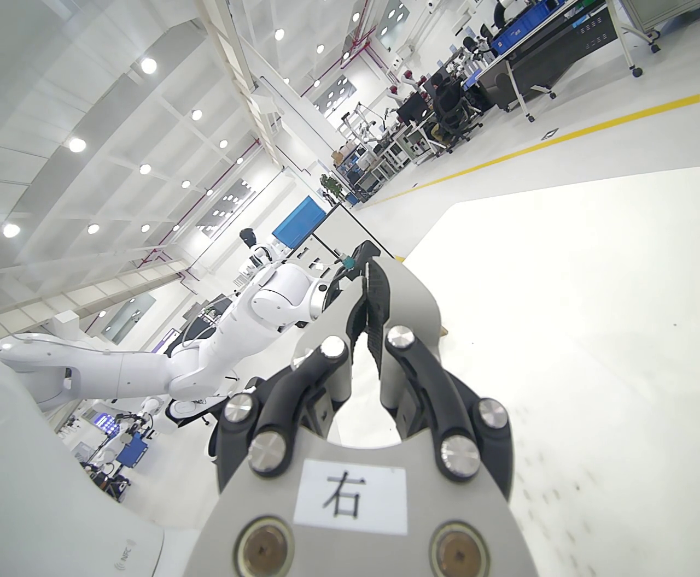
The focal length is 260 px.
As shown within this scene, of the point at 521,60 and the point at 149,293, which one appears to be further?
the point at 149,293

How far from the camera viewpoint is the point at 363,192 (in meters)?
5.704

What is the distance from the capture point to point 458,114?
3.986 metres

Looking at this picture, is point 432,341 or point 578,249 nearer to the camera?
point 432,341

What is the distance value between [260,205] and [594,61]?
5.694 metres

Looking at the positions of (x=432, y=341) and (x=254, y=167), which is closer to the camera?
(x=432, y=341)

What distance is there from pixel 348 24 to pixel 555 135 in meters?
5.041

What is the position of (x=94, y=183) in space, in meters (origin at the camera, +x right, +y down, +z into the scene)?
(-3.465, -1.202, 3.316)

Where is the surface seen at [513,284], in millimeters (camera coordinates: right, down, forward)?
(240, 18, 381)

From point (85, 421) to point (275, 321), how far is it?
19.162 feet

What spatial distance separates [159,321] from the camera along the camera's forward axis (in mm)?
5338

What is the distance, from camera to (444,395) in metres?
0.071

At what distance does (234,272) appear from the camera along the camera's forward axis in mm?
5757

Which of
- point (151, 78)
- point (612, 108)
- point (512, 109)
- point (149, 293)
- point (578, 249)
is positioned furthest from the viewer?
point (149, 293)

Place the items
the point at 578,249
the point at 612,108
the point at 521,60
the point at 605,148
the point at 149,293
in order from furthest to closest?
the point at 149,293 → the point at 521,60 → the point at 612,108 → the point at 605,148 → the point at 578,249

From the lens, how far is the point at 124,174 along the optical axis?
3674 millimetres

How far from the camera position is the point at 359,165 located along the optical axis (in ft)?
17.945

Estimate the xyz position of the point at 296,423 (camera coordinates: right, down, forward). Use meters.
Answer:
(-0.014, 0.040, 0.068)

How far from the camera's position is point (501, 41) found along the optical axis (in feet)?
7.643

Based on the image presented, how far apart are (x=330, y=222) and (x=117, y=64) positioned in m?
2.800

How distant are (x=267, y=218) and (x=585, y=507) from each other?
20.447 ft

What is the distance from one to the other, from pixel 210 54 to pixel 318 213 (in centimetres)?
317.6

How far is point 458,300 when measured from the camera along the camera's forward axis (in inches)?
18.02
